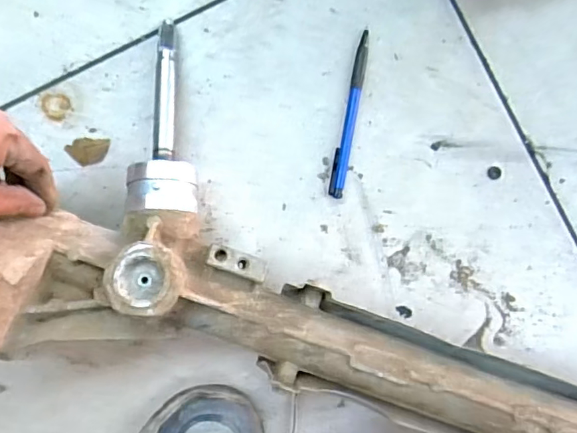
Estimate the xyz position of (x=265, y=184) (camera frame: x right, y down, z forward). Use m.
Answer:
(-0.019, -0.026, 0.427)

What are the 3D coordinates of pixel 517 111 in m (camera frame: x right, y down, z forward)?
(0.184, -0.085, 0.425)

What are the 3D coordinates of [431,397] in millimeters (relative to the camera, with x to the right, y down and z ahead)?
(95, 120, 348)

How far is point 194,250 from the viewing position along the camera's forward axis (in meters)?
0.381

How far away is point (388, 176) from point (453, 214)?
0.061 metres

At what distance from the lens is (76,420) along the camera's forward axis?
0.417 m

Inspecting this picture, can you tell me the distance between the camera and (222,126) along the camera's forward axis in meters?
0.427

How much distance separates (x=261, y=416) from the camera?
41.9 centimetres

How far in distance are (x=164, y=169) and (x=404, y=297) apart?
216 mm

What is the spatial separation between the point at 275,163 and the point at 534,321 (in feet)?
0.799

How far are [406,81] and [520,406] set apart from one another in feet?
0.834

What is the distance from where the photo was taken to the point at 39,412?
1.367 feet

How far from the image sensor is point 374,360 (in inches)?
13.45

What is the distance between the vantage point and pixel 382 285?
0.425 m

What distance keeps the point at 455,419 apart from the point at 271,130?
0.832 feet

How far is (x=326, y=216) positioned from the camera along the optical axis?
1.393ft

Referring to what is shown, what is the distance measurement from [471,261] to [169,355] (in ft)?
0.844

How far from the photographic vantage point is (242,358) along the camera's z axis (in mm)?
420
